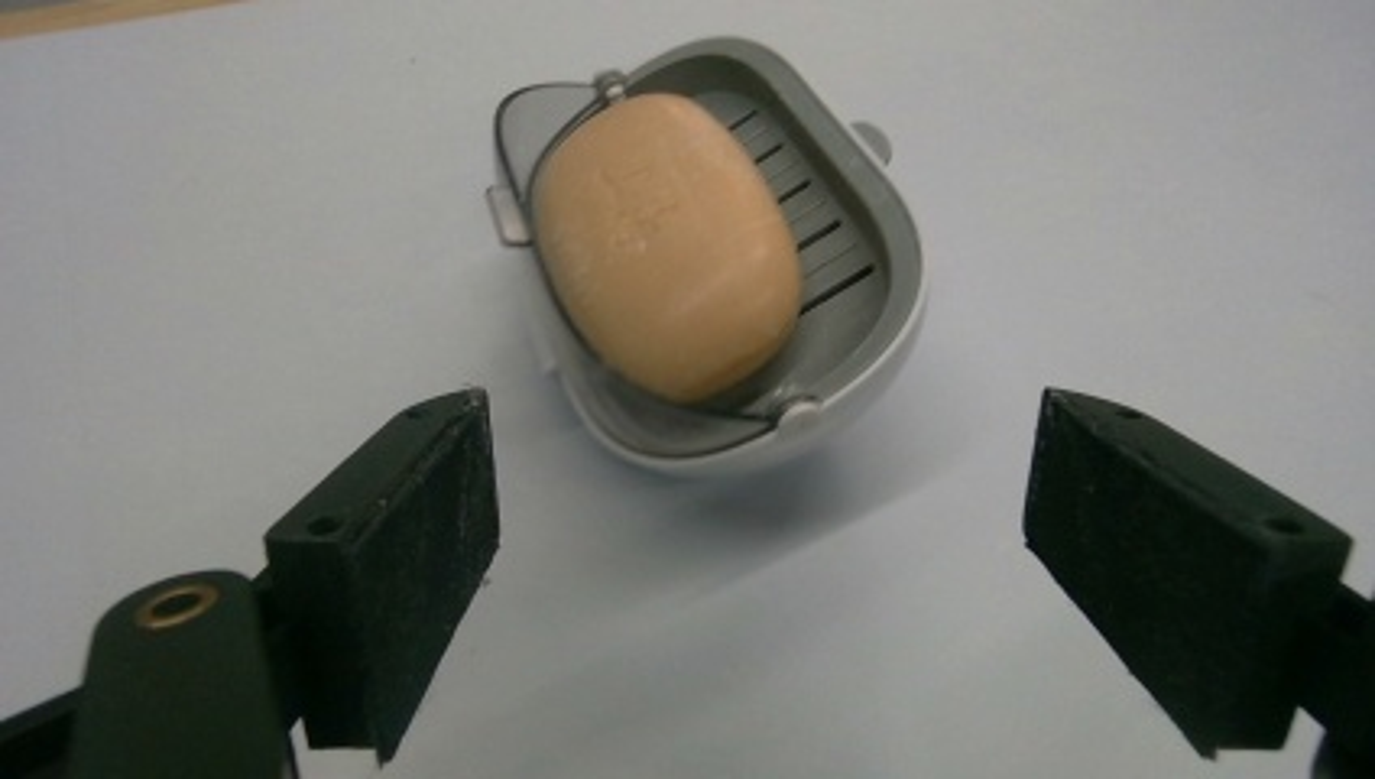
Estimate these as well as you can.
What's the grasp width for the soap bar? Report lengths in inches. Best guess: 2.2 in.
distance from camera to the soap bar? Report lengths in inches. 6.2 in, roughly.
